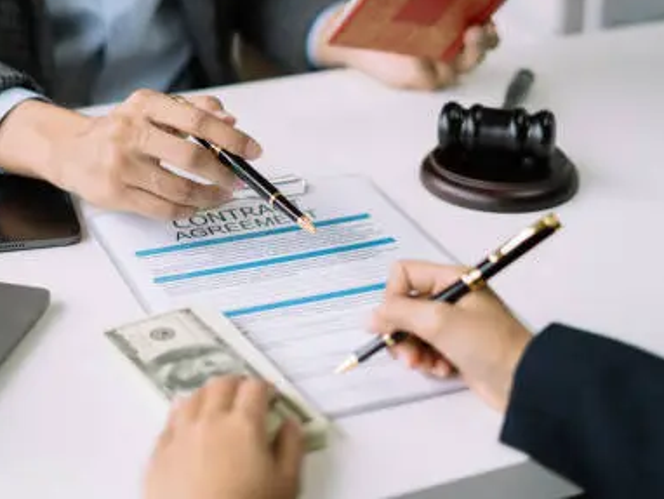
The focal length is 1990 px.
The us dollar bill vs the spot at (x=332, y=193): is the first one farther from the camera? Reply YES or NO. NO
Give the depth of the black pen at (x=466, y=282) relative to the camera. I need it in m. 1.16 m
I'm trying to figure out if the spot at (x=266, y=18) or the spot at (x=458, y=146) is closer to the camera. Which? the spot at (x=458, y=146)
